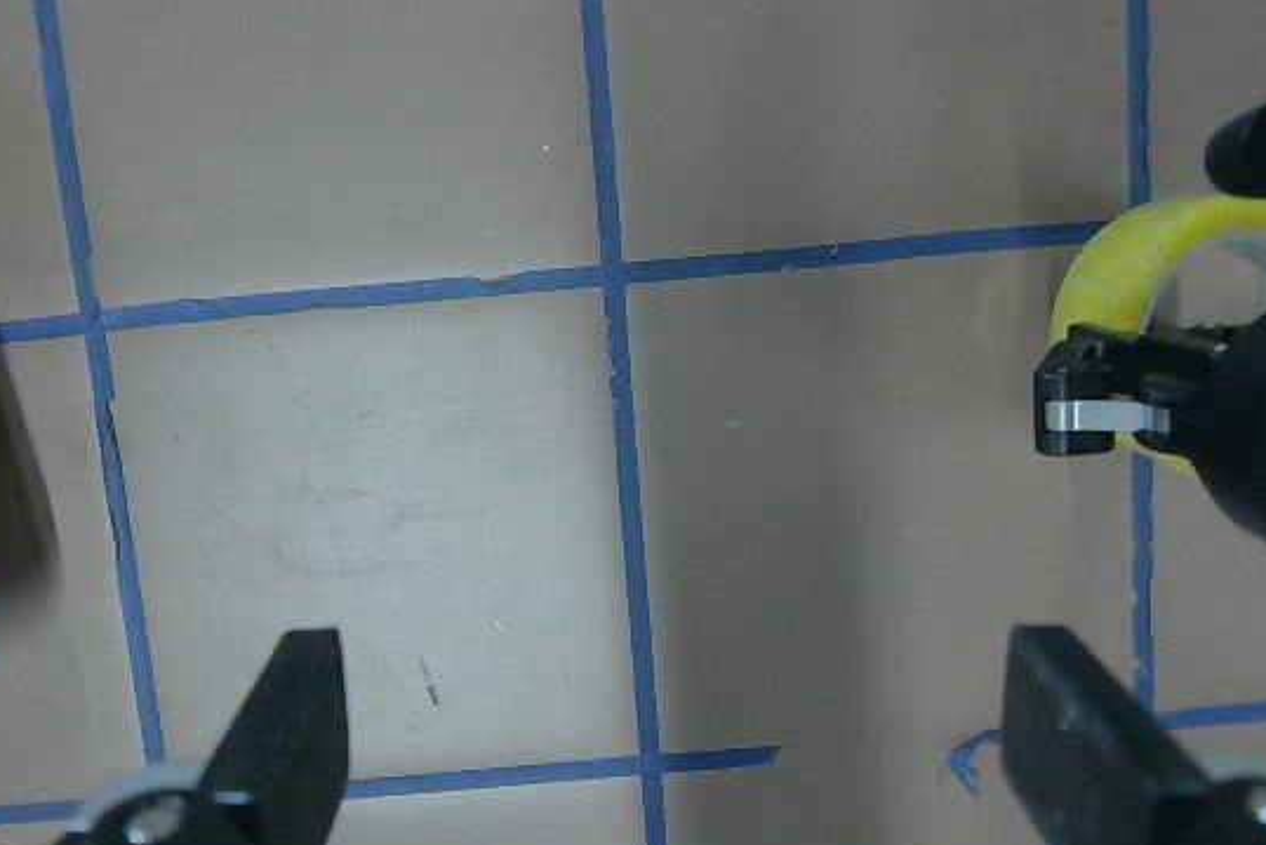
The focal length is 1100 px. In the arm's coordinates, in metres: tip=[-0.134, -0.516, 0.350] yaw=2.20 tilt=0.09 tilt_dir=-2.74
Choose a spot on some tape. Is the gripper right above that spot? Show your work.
Tape: at (1116, 283)
Where the gripper would land: (621, 382)
Error right in the picture ≈ 0.184 m
Error up in the picture ≈ 0.044 m
Picture right, in the arm's axes = (cos(yaw), sin(yaw)) = (cos(2.20), sin(2.20)) = (-0.589, 0.808)
Picture up, in the arm's axes = (-sin(yaw), cos(yaw)) = (-0.808, -0.589)
Move = error right * picture right + error up * picture up = 0.184 * (-0.589, 0.808) + 0.044 * (-0.808, -0.589) = (-0.144, 0.123) m
New position = tip + move = (-0.134, -0.516) + (-0.144, 0.123) = (-0.278, -0.393) m
Distance to move = sqrt((-0.144)^2 + 0.123^2) = 0.189 m
Lined up (within 0.02 m)? 0.189 >= 0.02, so no
